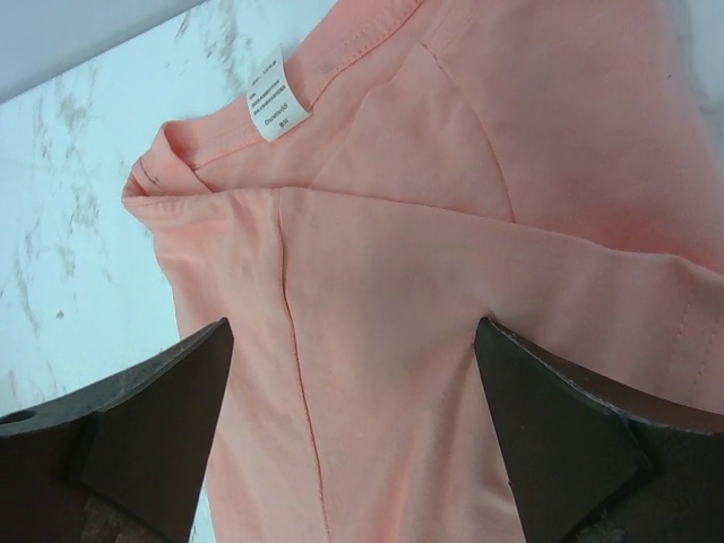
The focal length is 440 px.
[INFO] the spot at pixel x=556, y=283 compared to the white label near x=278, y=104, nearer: the spot at pixel x=556, y=283
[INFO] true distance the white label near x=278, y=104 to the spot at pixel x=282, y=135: 12 millimetres
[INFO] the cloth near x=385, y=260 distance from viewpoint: 161 millimetres
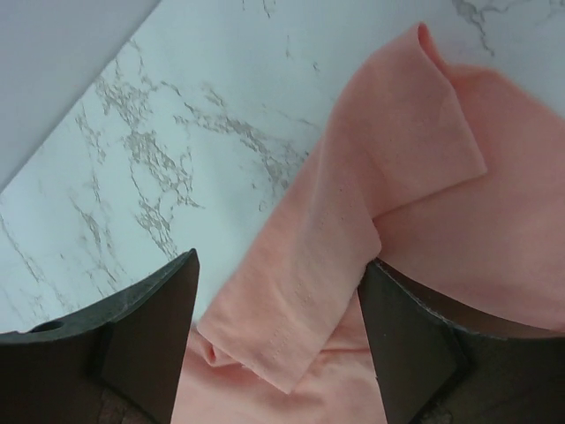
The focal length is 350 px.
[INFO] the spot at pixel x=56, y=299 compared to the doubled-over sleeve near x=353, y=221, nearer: the doubled-over sleeve near x=353, y=221
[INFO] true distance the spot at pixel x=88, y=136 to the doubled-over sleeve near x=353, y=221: 209 millimetres
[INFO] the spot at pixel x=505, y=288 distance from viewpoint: 124 millimetres
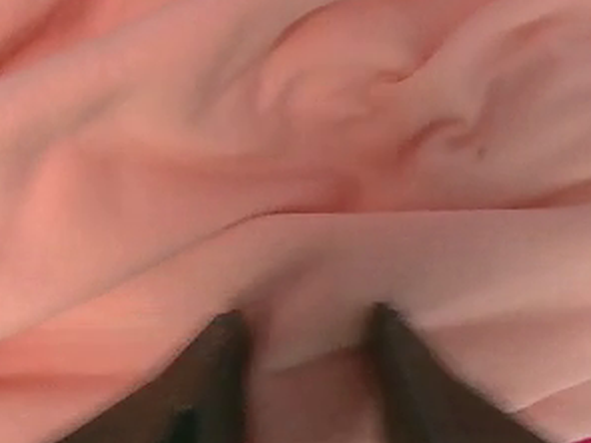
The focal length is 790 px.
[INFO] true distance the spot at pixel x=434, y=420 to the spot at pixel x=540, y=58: 91 millimetres
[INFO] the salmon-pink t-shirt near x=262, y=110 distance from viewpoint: 148 millimetres
